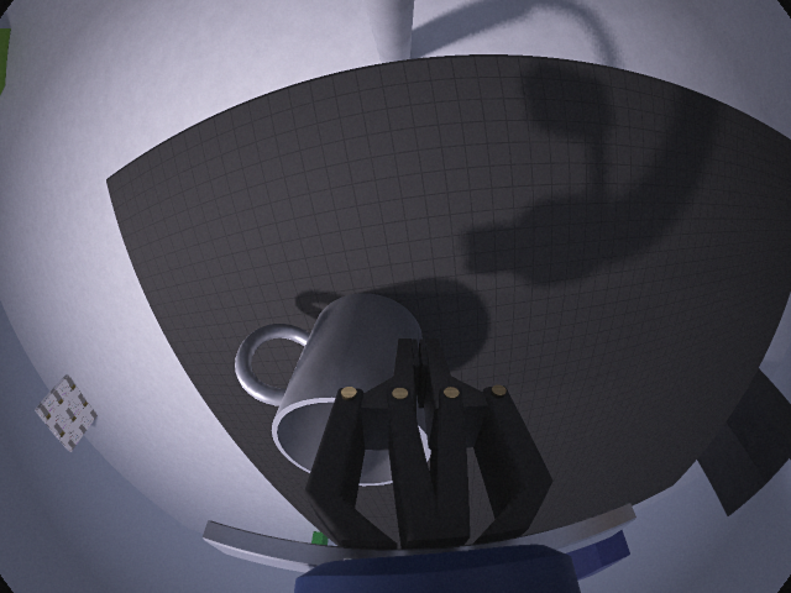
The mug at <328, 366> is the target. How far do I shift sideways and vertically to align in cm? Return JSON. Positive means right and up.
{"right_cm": -4.1, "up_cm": -1.7}
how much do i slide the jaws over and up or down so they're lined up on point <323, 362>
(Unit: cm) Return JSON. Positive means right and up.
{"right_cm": -4.5, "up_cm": -1.8}
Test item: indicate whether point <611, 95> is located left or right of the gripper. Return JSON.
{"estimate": "right"}
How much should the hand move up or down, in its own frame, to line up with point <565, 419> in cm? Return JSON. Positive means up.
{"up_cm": -16.8}
